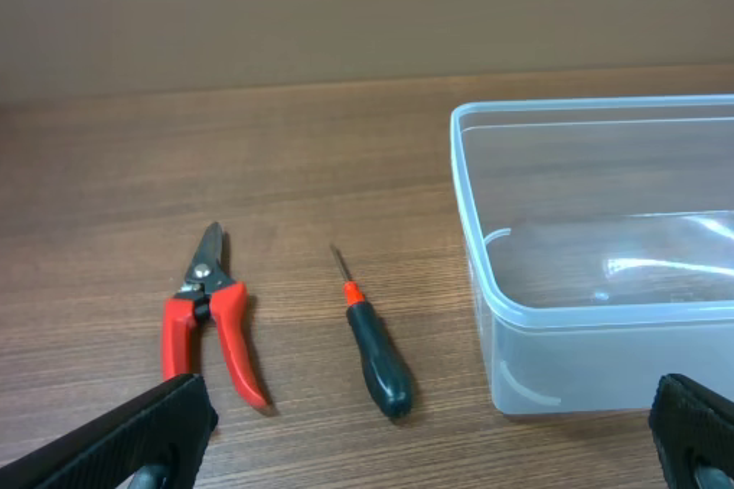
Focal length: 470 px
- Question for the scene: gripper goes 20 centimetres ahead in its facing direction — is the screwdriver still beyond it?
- No
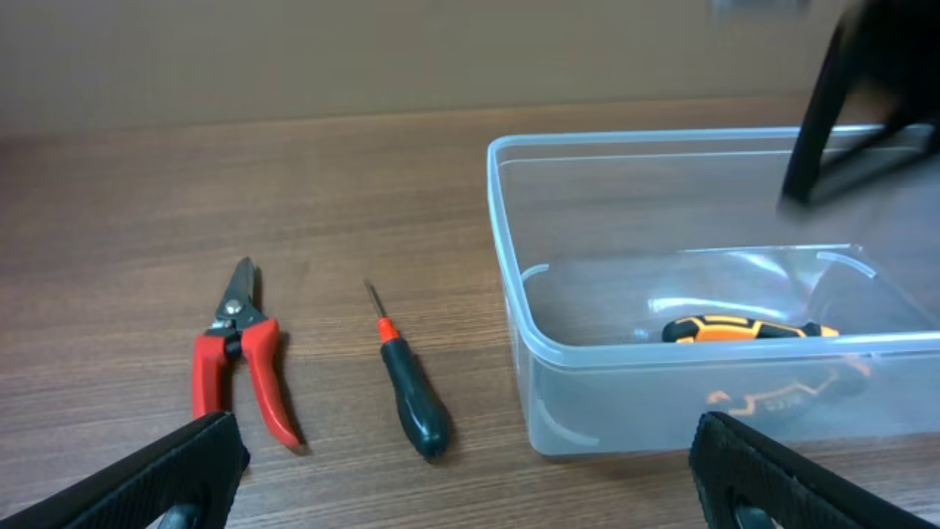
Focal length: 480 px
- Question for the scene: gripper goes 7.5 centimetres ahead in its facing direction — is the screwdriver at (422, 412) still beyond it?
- Yes
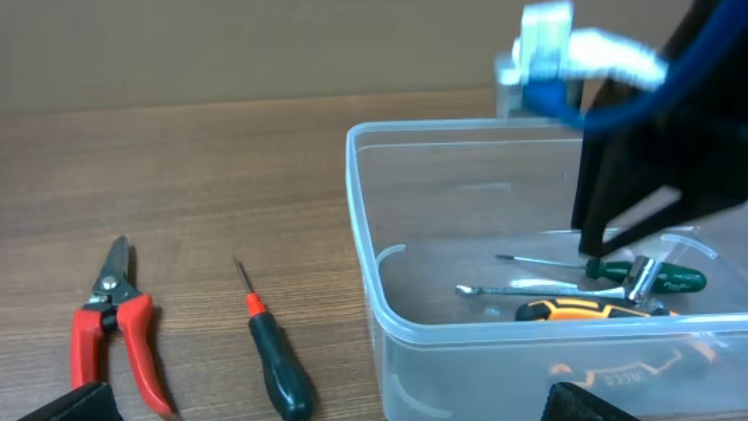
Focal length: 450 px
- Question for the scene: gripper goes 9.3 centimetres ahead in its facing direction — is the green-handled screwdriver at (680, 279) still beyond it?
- Yes
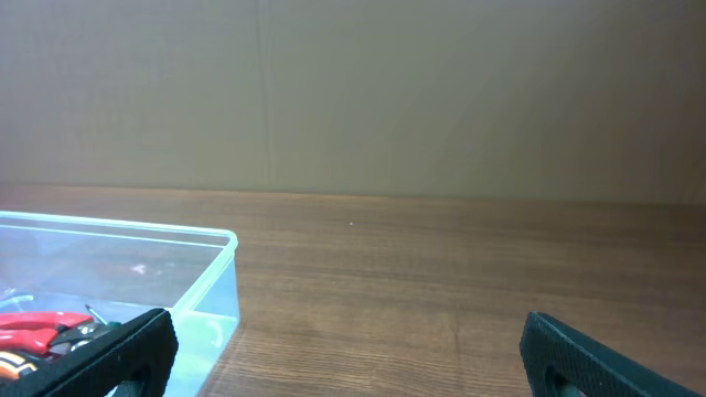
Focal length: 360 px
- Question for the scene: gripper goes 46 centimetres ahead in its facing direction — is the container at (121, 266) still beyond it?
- No
